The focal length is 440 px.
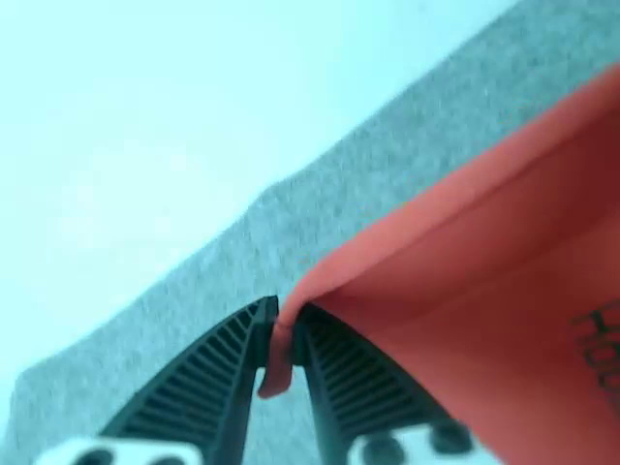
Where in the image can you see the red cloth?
(465,292)

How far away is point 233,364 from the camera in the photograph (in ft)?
0.33

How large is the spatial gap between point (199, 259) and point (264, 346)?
270 millimetres

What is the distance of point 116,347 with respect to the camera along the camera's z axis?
394mm

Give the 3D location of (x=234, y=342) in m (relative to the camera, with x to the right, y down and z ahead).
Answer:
(-0.018, 0.027, 0.109)

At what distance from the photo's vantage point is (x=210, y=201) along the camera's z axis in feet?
1.18

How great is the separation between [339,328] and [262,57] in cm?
22.4

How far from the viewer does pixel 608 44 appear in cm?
24.4

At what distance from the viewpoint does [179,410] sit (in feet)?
0.28

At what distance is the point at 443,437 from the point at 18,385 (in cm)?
52.9

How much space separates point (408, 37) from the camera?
30.0 centimetres

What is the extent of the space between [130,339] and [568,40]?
396mm

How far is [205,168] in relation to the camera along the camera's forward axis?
33.2 centimetres

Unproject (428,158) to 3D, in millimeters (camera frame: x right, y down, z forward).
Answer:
(78, -49, 283)

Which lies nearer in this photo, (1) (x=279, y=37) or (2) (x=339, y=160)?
(1) (x=279, y=37)

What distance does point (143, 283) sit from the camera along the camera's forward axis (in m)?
0.40

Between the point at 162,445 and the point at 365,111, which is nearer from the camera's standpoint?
the point at 162,445

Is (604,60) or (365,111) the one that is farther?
(365,111)
